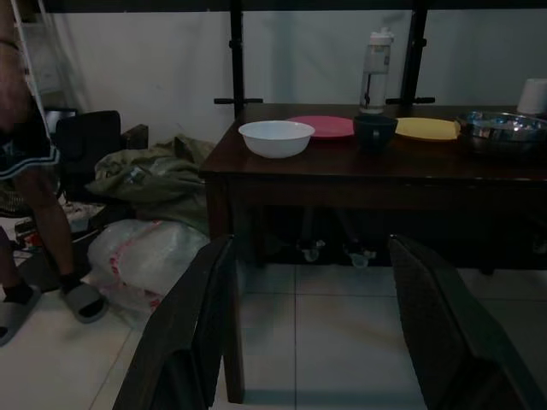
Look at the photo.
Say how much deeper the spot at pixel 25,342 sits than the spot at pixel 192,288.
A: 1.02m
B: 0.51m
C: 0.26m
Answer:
A
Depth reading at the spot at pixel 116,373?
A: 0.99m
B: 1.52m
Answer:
A
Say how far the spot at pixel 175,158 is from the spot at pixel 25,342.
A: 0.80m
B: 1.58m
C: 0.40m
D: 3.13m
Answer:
A
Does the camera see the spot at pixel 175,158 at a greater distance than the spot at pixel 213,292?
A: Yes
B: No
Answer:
A
